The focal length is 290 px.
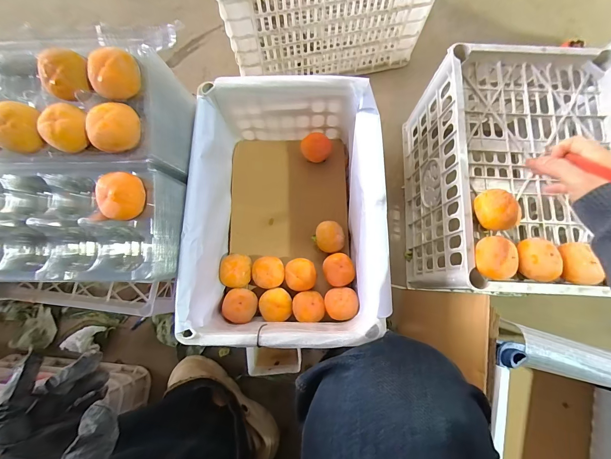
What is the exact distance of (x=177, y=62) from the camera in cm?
79.3

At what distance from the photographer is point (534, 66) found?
518 mm

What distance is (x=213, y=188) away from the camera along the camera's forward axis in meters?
0.498

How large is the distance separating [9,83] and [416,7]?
2.398 feet

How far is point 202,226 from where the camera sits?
44.3 cm

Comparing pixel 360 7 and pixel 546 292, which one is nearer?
pixel 546 292

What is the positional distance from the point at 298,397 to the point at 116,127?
368 mm

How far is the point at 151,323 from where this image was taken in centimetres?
63.9

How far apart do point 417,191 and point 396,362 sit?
1.614ft

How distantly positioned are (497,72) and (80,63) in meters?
0.641

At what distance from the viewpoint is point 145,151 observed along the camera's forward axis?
35.2cm

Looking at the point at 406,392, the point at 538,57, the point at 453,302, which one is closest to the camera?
the point at 406,392

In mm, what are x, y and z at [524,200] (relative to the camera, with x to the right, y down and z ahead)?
(358, -47, 470)

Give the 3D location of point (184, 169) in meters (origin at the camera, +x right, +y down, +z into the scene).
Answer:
(-0.182, -0.090, 0.432)

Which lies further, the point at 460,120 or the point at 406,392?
the point at 460,120

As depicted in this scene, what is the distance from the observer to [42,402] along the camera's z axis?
238 millimetres

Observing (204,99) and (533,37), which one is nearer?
(204,99)

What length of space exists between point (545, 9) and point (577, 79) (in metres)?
0.580

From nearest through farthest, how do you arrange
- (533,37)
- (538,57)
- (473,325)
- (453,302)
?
(473,325), (453,302), (538,57), (533,37)

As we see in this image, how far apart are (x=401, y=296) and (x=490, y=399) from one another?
0.858ft

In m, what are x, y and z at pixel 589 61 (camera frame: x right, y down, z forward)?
(0.500, -0.295, 0.506)

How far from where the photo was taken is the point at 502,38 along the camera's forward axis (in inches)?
31.51

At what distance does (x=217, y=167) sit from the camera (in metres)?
0.523
